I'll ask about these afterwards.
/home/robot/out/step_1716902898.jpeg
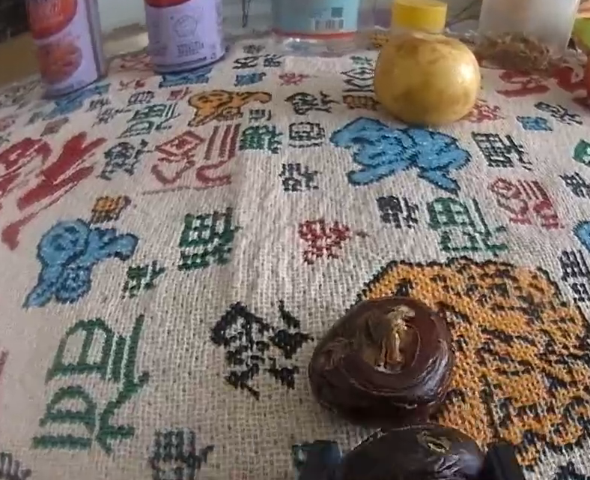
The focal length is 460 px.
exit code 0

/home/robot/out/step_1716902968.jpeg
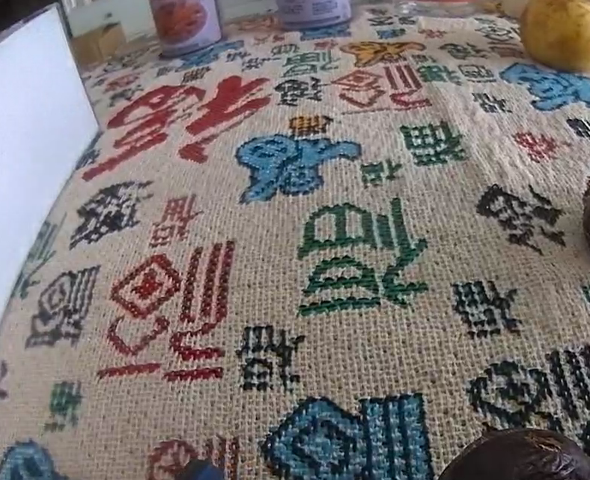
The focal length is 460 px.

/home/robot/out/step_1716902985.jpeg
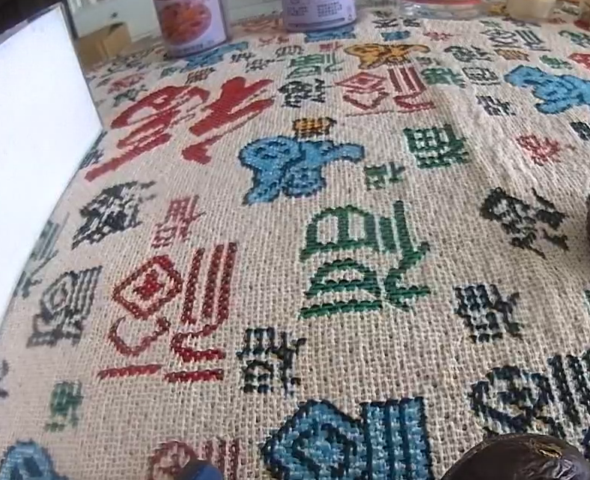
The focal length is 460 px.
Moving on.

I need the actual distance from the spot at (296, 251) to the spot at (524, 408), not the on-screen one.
Roughly 9.6 centimetres.
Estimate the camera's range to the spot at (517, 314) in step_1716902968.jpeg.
The spot at (517, 314) in step_1716902968.jpeg sits about 12.7 centimetres away.
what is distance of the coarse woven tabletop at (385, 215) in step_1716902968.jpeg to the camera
It's about 17.4 centimetres away.
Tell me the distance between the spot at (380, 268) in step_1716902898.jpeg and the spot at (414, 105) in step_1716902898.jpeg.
Roughly 11.7 centimetres in a straight line.
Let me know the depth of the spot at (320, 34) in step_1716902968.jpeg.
I'd say 35.2 centimetres.
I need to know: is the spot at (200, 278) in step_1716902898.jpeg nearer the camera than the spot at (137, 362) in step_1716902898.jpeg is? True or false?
False
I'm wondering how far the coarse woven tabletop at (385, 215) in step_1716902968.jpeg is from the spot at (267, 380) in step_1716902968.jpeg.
About 7.9 centimetres apart.
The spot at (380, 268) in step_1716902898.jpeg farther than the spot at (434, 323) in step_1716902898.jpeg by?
4.6 centimetres.
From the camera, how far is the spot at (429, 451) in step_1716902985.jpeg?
Roughly 10.4 centimetres from the viewpoint.
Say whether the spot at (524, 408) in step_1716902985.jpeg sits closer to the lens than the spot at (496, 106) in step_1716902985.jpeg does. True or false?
True
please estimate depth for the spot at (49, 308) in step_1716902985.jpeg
Depth: 18.0 centimetres.
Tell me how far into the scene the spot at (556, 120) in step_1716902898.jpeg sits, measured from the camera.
Roughly 27.8 centimetres from the viewpoint.
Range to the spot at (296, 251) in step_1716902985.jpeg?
The camera is 16.9 centimetres from the spot at (296, 251) in step_1716902985.jpeg.
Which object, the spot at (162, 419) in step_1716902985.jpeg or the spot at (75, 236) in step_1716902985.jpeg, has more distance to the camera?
Farther: the spot at (75, 236) in step_1716902985.jpeg
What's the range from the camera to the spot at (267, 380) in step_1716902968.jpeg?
Looks like 13.1 centimetres.
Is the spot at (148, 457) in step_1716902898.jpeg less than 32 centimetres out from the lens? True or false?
True
